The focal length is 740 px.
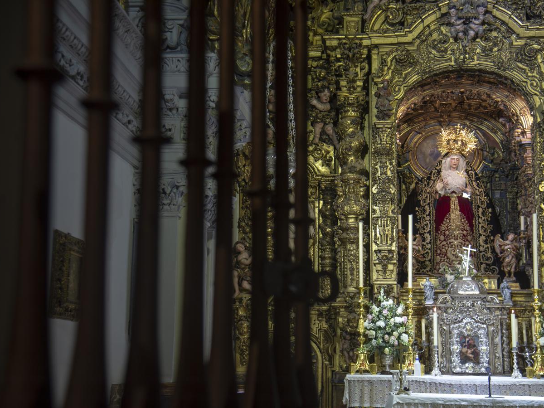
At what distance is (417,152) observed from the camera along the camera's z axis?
16689 millimetres

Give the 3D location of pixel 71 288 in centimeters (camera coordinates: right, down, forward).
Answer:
(-180, 76, 662)

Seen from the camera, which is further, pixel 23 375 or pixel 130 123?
pixel 130 123

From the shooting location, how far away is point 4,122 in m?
3.50

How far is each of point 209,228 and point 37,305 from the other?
387 inches

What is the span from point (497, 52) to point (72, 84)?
10591mm

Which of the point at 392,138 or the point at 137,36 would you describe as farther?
the point at 392,138

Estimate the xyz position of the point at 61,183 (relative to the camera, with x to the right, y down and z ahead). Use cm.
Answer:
(-191, -18, 671)

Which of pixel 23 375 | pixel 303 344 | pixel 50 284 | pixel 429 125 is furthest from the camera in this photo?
pixel 429 125

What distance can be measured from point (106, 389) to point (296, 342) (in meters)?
0.91

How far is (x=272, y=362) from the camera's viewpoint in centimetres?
185

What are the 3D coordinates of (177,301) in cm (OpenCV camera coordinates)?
(-121, 124, 942)

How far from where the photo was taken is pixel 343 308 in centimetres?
1418

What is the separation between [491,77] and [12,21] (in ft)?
41.1

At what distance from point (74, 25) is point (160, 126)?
5.39m

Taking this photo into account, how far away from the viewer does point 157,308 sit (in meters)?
1.51

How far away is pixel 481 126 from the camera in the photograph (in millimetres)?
16738

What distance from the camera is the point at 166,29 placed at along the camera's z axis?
839 cm

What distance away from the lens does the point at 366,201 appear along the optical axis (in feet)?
47.4

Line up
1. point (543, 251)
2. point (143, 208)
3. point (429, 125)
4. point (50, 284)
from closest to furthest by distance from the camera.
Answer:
1. point (143, 208)
2. point (50, 284)
3. point (543, 251)
4. point (429, 125)

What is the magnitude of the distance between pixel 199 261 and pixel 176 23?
7.31 metres

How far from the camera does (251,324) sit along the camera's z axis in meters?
1.80
